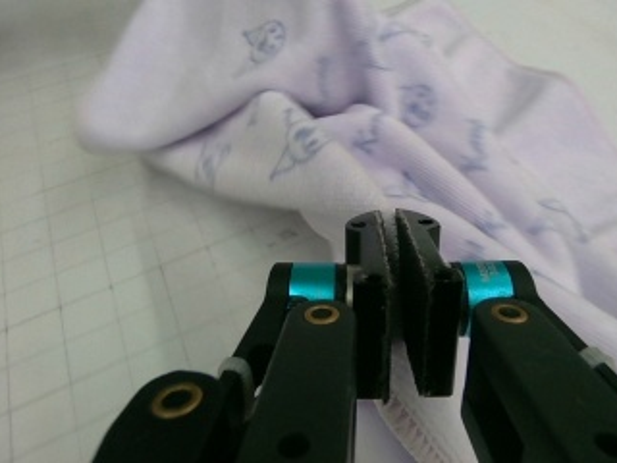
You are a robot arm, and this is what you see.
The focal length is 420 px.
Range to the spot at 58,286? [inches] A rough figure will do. Approx. 8 in
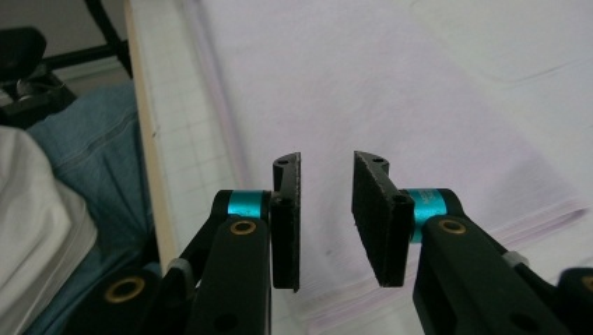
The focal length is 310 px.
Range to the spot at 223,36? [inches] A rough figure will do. Approx. 12 in
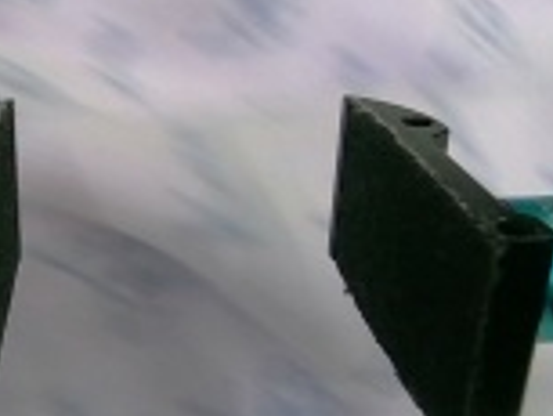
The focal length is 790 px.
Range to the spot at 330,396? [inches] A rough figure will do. Approx. 7 in
